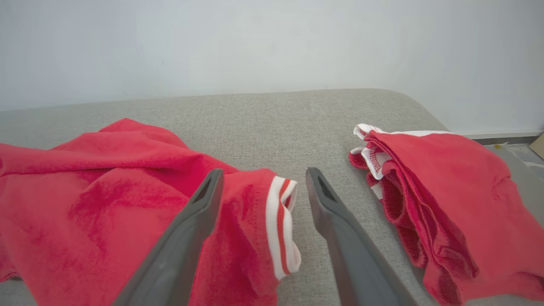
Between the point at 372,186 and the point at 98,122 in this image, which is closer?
the point at 372,186

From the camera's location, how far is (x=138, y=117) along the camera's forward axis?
30.7cm

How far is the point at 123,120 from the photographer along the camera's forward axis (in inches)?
8.93

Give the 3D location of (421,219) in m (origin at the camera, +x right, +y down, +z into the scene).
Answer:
(0.110, 0.037, 0.149)

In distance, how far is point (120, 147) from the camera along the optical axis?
179 millimetres

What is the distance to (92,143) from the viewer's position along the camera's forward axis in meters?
0.18

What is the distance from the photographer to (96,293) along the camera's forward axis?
0.11 metres

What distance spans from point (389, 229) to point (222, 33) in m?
0.47

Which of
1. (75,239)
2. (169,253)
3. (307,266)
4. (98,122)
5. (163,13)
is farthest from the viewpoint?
(163,13)

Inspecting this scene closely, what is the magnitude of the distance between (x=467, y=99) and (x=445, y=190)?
0.68 meters

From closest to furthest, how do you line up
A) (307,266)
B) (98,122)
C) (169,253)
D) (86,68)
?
(169,253) < (307,266) < (98,122) < (86,68)

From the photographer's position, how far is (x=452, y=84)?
560mm

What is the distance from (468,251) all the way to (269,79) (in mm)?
490

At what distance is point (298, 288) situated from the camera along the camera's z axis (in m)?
0.15

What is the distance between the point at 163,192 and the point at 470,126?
0.93 metres

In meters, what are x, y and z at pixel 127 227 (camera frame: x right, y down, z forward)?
(-0.095, 0.038, 0.133)

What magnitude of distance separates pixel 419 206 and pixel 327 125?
164 millimetres

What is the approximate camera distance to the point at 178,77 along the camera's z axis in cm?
48.8

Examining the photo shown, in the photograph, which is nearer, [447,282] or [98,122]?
[447,282]

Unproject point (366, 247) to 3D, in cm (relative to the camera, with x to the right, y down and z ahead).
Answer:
(3.1, 2.6, 6.7)

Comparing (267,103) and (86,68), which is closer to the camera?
(267,103)

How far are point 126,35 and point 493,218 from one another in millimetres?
635

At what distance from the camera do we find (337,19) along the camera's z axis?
43.2 cm
